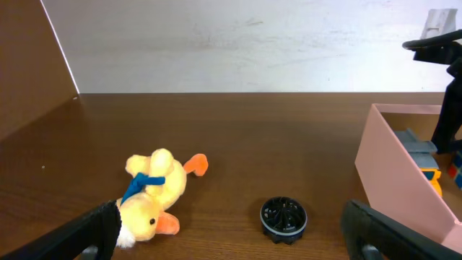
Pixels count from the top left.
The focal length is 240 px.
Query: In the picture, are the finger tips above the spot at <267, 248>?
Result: Yes.
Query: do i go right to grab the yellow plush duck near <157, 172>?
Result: No.
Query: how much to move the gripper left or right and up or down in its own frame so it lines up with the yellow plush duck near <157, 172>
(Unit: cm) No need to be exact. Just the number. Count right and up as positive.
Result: (-9, -9)
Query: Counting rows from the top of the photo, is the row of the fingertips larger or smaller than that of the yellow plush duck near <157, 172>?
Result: Larger.
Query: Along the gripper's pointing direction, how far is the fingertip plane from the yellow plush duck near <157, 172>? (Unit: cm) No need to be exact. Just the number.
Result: 16
